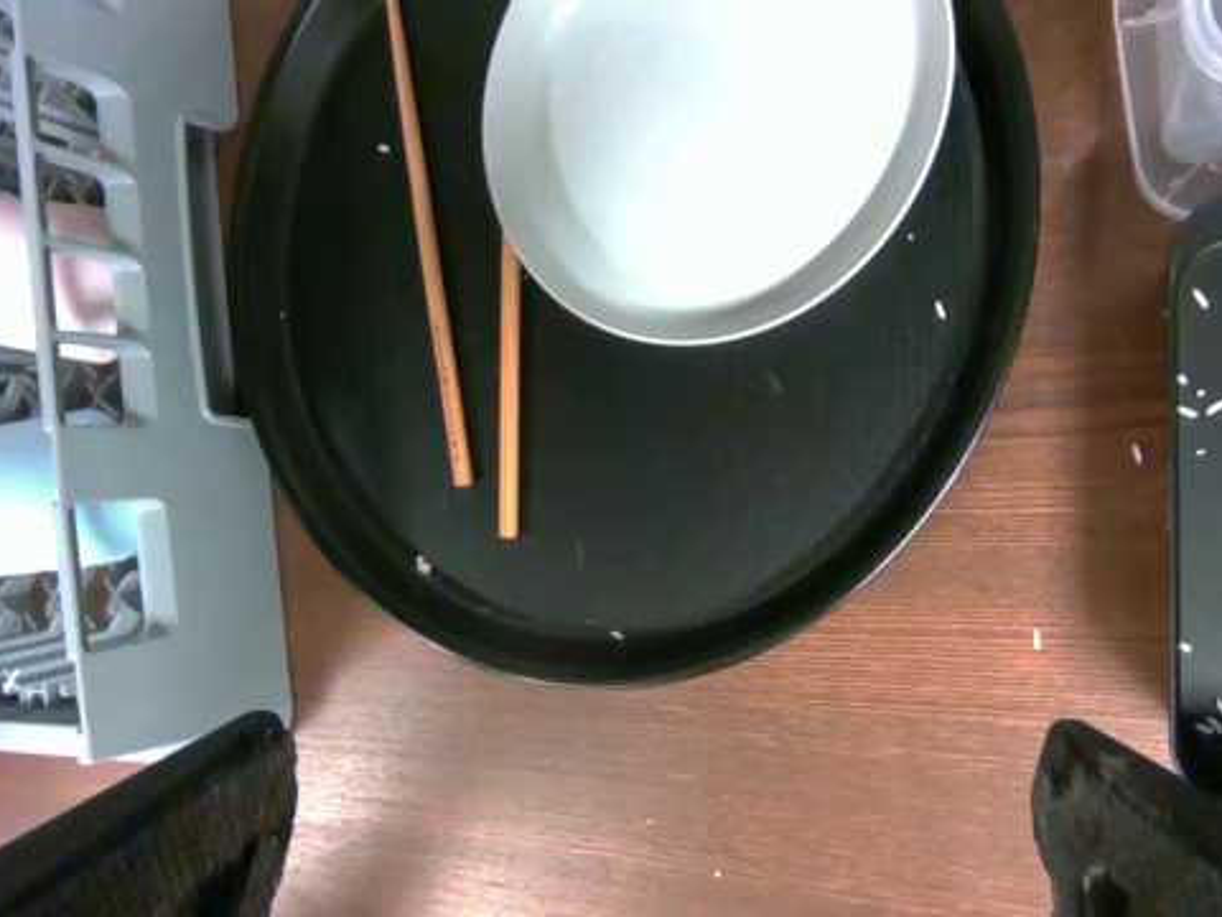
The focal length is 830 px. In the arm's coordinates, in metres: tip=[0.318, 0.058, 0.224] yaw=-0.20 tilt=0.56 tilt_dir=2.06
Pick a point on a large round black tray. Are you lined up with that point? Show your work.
Large round black tray: pixel (744, 467)
Going straight down, the gripper lands at: (884, 552)
Error right in the picture ~ -0.057 m
Error up in the picture ~ 0.029 m
Picture right, in the arm's axes = (cos(yaw), sin(yaw)) = (cos(-0.20), sin(-0.20)) = (0.980, -0.199)
Picture up, in the arm's axes = (-sin(yaw), cos(yaw)) = (0.199, 0.980)
Move = error right * picture right + error up * picture up = -0.057 * (0.980, -0.199) + 0.029 * (0.199, 0.980) = (-0.050, 0.040) m
Goal = tip + move = (0.318, 0.058) + (-0.050, 0.040) = (0.268, 0.098) m
Distance to move = sqrt((-0.050)**2 + 0.040**2) = 0.064 m
Lined up (within 0.02 m)? 0.064 >= 0.02, so no
